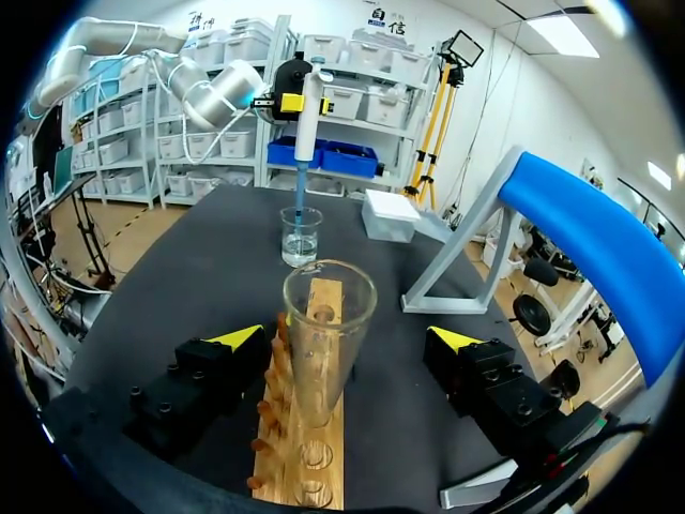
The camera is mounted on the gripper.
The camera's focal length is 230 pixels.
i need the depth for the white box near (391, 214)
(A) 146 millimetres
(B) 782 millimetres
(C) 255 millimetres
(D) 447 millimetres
(D)
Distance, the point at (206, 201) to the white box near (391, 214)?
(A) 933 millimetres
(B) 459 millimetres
(B)
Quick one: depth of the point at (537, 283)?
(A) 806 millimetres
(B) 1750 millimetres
(B)
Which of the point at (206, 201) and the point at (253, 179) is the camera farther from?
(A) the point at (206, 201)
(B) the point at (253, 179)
(B)
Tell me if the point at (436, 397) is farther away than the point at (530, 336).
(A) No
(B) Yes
(A)
